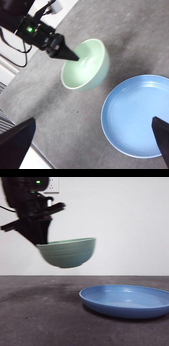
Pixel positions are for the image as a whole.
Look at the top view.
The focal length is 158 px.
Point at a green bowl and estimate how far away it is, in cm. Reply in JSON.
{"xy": [85, 67], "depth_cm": 44.2}
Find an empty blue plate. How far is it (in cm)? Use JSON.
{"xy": [147, 114], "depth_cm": 36.8}
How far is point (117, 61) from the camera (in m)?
0.515
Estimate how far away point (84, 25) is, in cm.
73.9
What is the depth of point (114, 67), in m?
0.504
